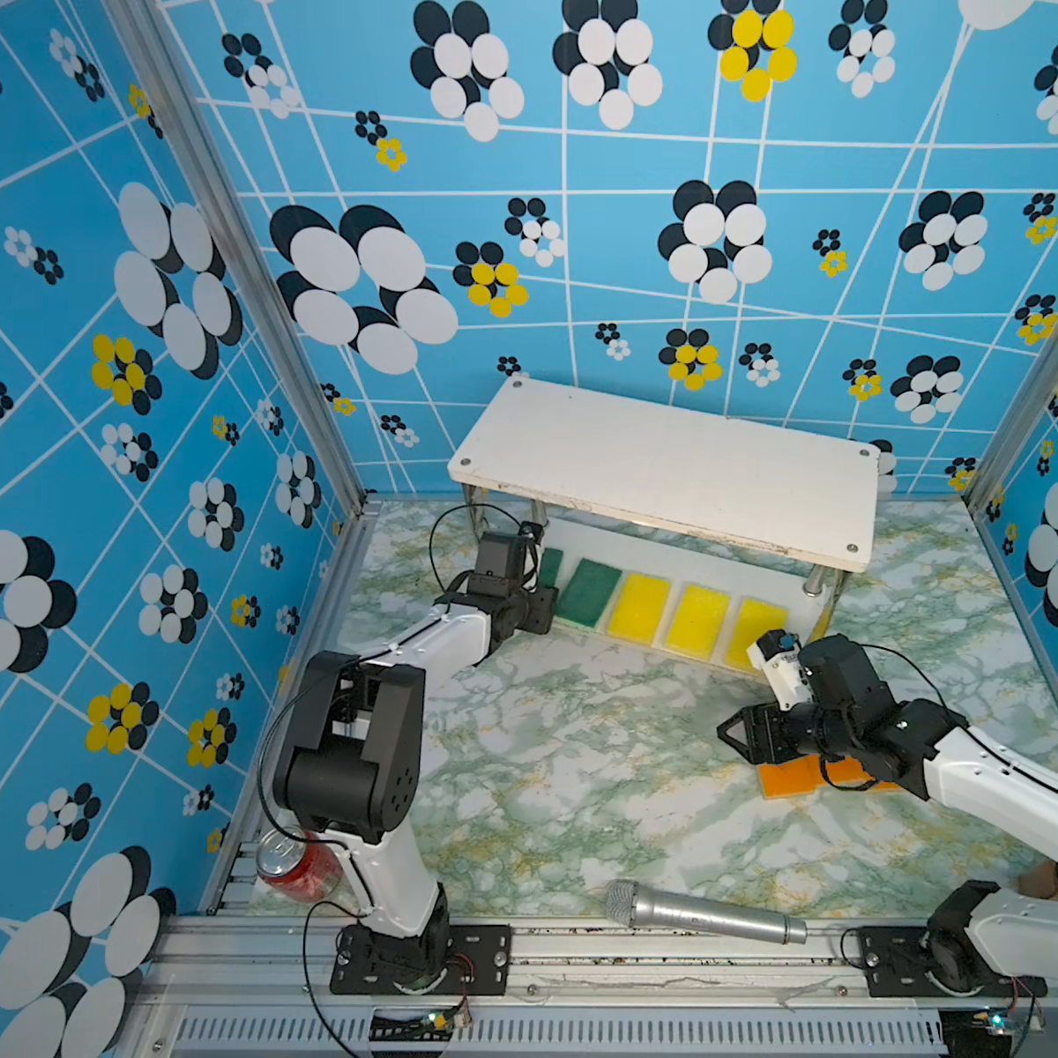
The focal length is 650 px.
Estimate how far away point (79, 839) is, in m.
0.661
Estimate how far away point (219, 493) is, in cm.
88.2
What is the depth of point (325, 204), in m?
0.861
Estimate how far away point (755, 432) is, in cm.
82.6
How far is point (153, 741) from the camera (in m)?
0.750
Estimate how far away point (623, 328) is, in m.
1.008
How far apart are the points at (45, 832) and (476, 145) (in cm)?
88.2
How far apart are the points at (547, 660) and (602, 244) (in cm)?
61.8
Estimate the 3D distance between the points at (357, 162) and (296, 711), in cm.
70.2
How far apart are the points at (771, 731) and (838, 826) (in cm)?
23.1
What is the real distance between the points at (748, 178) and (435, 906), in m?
0.943
